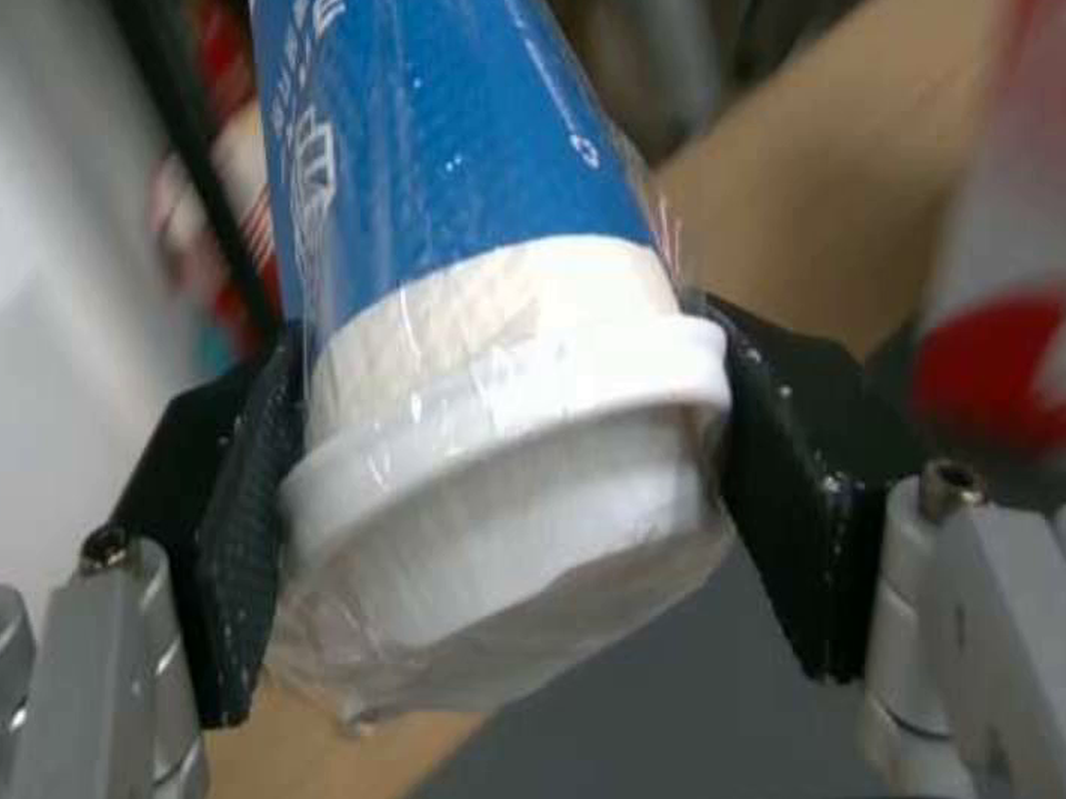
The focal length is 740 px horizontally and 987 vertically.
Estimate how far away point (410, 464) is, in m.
0.092
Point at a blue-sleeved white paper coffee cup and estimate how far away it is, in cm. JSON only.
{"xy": [509, 368], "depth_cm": 9.3}
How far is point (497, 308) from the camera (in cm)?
10.2
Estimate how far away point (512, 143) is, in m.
0.117
